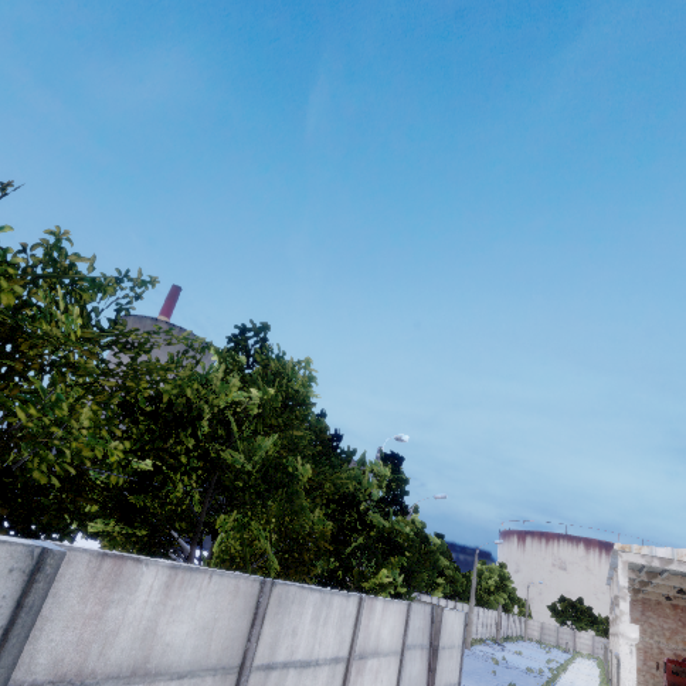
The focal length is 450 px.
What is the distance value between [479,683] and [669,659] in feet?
55.3

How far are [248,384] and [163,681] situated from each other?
16.3 feet

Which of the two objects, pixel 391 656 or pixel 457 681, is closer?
pixel 391 656

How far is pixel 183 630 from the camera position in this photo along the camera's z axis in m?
4.13

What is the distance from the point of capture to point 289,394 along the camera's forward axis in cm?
856

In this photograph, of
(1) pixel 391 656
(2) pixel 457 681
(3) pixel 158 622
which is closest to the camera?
(3) pixel 158 622

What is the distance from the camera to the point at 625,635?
20712 mm

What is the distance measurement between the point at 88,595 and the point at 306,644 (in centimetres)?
363

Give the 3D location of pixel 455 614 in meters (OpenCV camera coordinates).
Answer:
(3.17, 7.83, 12.60)

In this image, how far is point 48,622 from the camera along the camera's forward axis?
307cm

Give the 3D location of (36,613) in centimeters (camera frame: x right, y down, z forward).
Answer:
(-207, 184, 283)

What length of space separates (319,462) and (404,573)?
501 centimetres

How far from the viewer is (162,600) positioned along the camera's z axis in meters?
3.94

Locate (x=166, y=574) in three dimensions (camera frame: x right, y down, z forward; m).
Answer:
(-1.66, 2.18, 4.00)

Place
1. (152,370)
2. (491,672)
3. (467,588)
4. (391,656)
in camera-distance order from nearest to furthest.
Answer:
(152,370) < (391,656) < (491,672) < (467,588)

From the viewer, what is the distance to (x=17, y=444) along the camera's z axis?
543cm

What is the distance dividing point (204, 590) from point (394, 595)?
11207 millimetres

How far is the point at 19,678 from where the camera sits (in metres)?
2.87

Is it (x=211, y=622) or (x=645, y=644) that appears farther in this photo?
(x=645, y=644)

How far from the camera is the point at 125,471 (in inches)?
275

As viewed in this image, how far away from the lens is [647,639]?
35479 mm

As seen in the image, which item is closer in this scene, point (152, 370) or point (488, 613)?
point (152, 370)

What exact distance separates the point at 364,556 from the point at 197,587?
1182 centimetres
